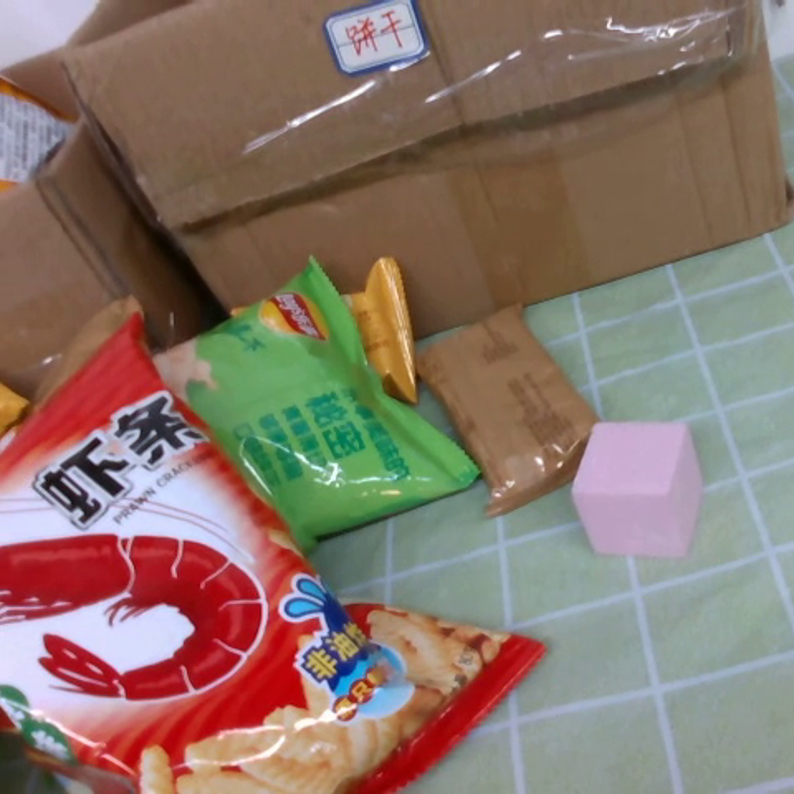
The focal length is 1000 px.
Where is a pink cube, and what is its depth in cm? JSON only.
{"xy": [639, 487], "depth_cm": 35.6}
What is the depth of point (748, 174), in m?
0.486
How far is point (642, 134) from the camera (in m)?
0.465
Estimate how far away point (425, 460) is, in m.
0.429
